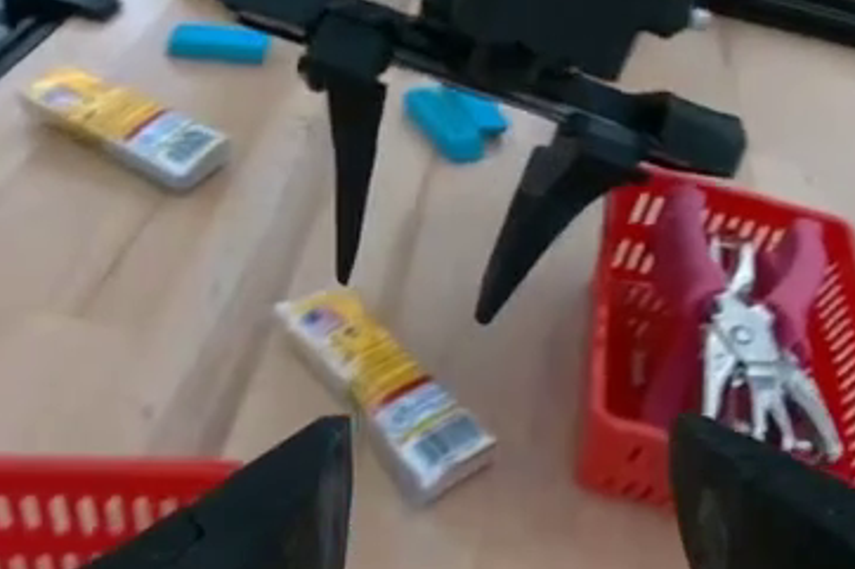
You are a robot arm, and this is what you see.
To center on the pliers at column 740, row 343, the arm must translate right.
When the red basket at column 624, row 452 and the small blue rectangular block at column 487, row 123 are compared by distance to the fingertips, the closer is the red basket.
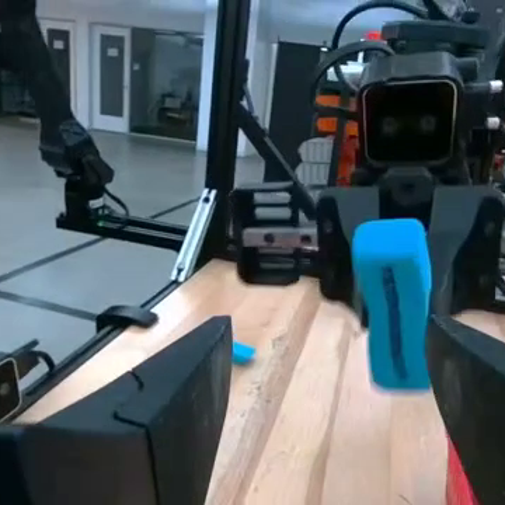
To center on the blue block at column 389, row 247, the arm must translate right.
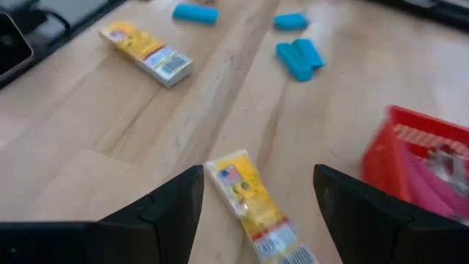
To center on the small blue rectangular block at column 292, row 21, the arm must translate right.
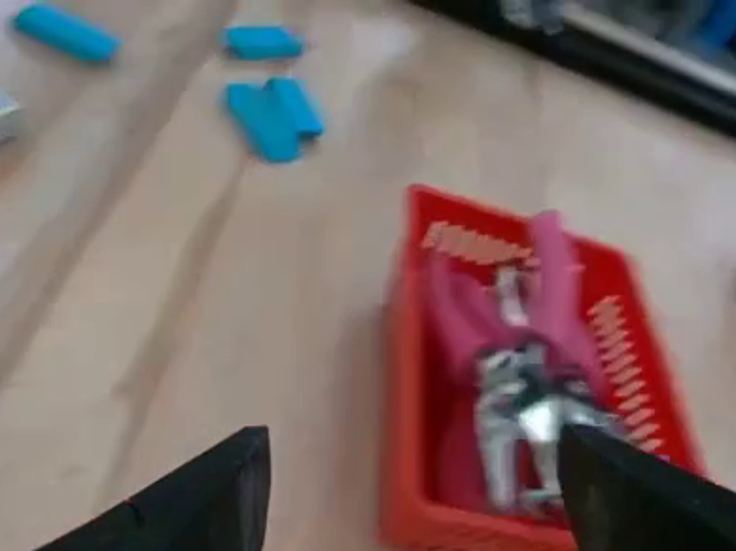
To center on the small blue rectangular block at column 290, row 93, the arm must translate left.
